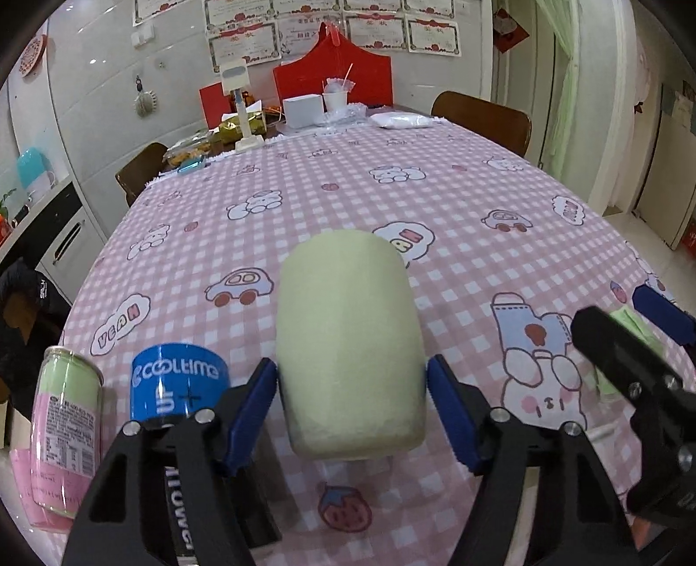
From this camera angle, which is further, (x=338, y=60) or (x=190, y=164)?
(x=338, y=60)

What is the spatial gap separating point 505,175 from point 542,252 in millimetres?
206

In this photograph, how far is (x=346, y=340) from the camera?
0.347 ft

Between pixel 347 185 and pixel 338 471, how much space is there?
32.9cm

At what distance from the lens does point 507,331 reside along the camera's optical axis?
178mm

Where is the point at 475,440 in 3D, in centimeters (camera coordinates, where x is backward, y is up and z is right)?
(-6.4, -4.6, 3.8)

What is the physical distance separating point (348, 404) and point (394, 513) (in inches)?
3.27

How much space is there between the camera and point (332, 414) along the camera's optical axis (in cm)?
9.0

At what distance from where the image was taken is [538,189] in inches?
13.33

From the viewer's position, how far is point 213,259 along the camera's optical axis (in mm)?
268

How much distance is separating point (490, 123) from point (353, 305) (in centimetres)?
81.3

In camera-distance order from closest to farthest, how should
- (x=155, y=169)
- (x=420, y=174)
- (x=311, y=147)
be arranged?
(x=420, y=174), (x=311, y=147), (x=155, y=169)

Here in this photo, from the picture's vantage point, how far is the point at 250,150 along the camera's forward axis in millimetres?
548

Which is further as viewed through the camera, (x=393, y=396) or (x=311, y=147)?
(x=311, y=147)

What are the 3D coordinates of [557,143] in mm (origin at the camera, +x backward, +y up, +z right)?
(-1347, 1037, 1527)

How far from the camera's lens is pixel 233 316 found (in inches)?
8.28

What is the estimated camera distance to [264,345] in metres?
0.19

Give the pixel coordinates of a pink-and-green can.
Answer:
(67,437)

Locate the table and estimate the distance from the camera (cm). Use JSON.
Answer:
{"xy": [459, 208], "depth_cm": 29.8}
